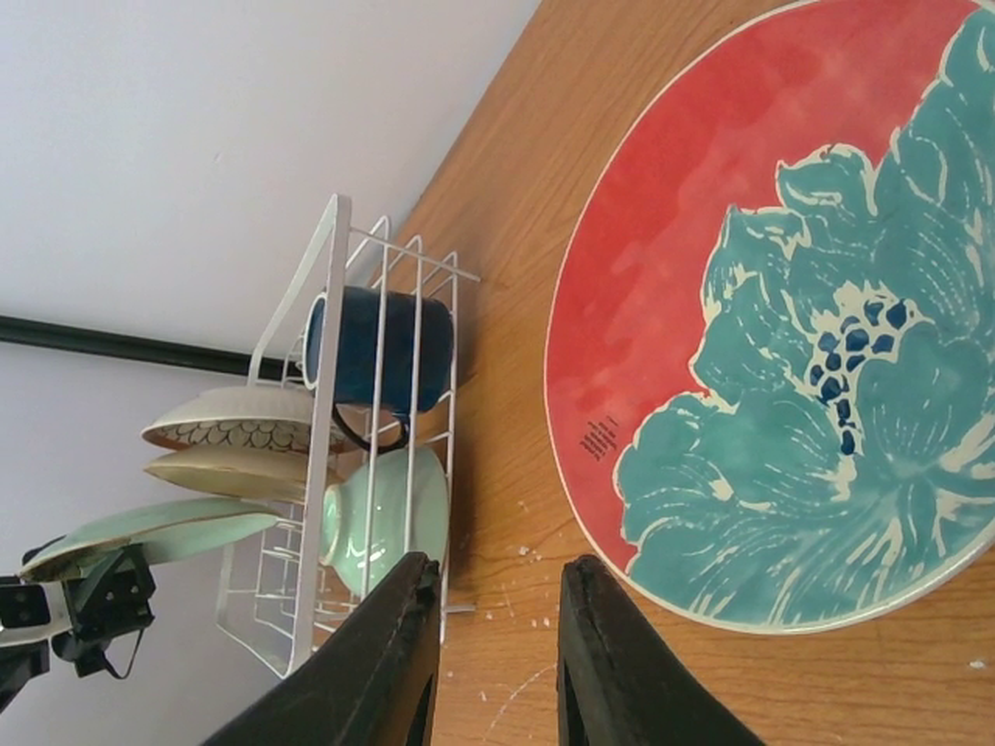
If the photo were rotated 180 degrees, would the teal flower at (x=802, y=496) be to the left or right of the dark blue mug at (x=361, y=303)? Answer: left
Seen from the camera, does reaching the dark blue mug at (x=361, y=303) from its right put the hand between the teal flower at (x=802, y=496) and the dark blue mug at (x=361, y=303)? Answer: yes
